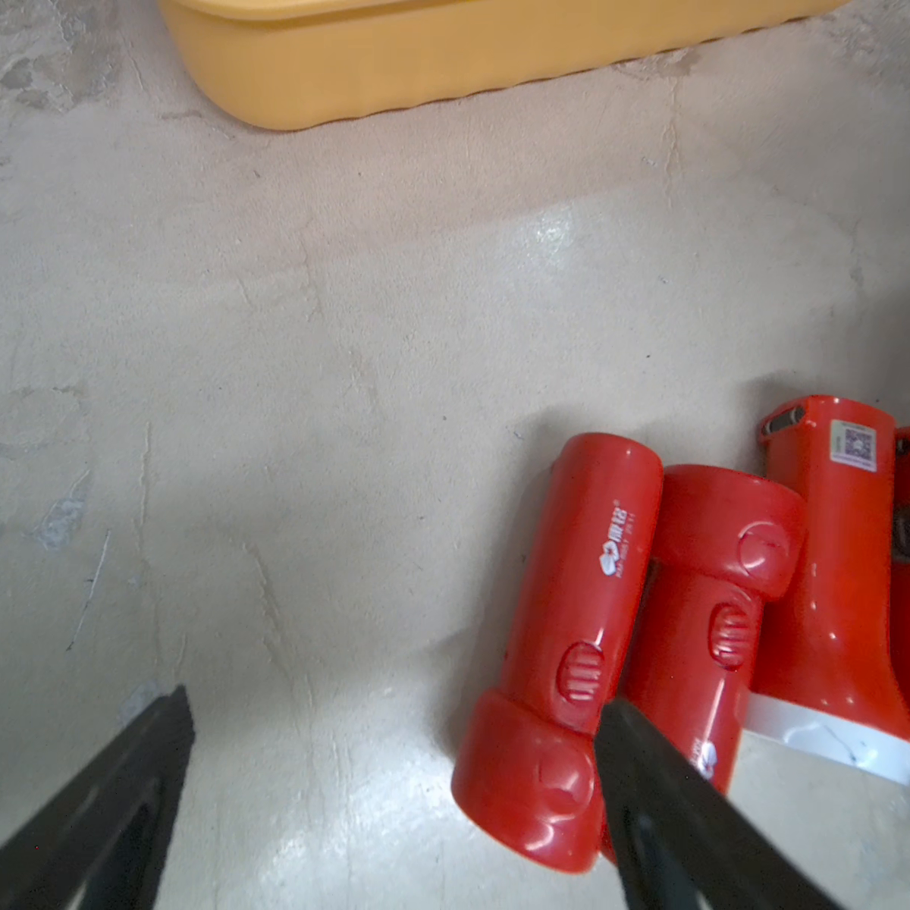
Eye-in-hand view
does the yellow tray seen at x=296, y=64 fall within 8cm of gripper tips
Reply YES or NO.
=> NO
does the red flashlight seen at x=524, y=779 fall within 4cm of gripper tips
Reply YES or NO.
=> NO
